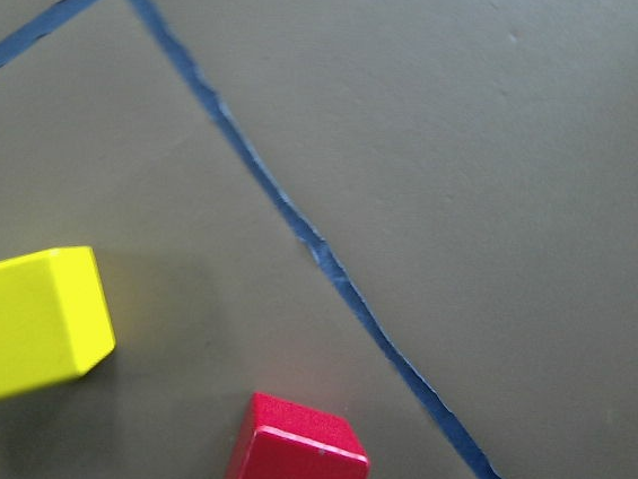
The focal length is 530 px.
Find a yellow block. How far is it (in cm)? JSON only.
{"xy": [22, 324], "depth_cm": 19.6}
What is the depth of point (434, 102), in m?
0.258
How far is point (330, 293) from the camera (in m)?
0.255
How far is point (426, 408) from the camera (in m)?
0.258
